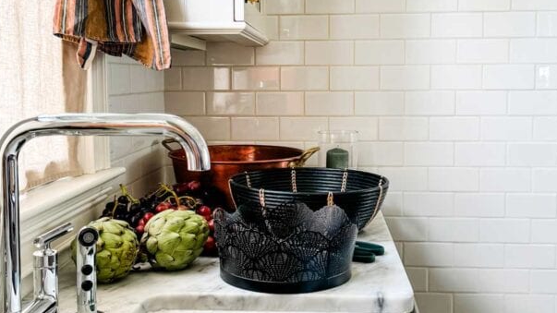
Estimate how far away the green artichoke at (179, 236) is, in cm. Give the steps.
Edges: (140, 240), (207, 239)
True size ≈ 13.4 cm
Size in the image = √((207 - 140)² + (240 - 239)²) = 67 px
Focal length ≈ 650 px
Depth = focal length · true size / size in the image = 650 · 13.4 / 67 = 130.0 cm
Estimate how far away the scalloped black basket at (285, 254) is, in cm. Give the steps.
Edges: (215, 243), (357, 236)
True size ≈ 25.8 cm
Size in the image = √((357 - 215)² + (243 - 236)²) = 142 px
Depth = focal length · true size / size in the image = 650 · 25.8 / 142 = 118.1 cm
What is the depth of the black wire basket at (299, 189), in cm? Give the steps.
Edges: (233, 176), (382, 205)
True size ≈ 35.3 cm
Size in the image = √((382 - 233)² + (205 - 176)²) = 152 px
Depth = focal length · true size / size in the image = 650 · 35.3 / 152 = 151.0 cm
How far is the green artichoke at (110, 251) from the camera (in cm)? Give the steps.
Edges: (108, 218), (108, 283)
True size ≈ 12.3 cm
Size in the image = 283 - 218 = 65 px
Depth = focal length · true size / size in the image = 650 · 12.3 / 65 = 123.0 cm
